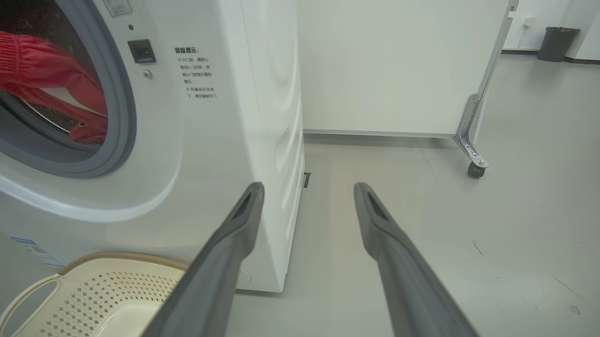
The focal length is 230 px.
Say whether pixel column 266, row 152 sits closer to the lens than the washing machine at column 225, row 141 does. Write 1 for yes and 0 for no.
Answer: 0
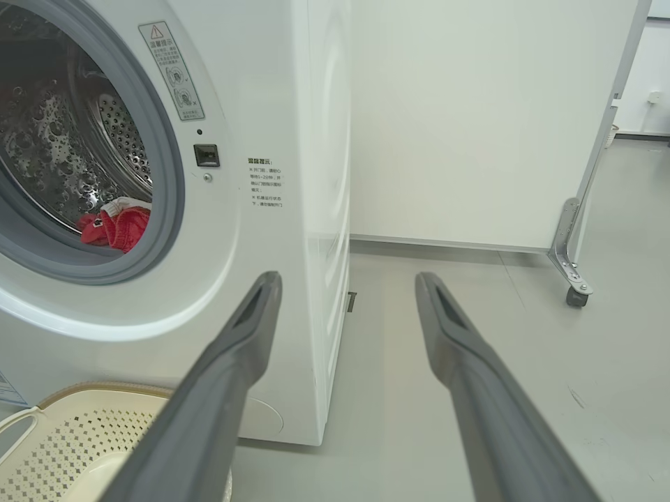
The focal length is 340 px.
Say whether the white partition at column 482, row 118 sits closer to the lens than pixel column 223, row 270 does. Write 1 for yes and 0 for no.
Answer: 0
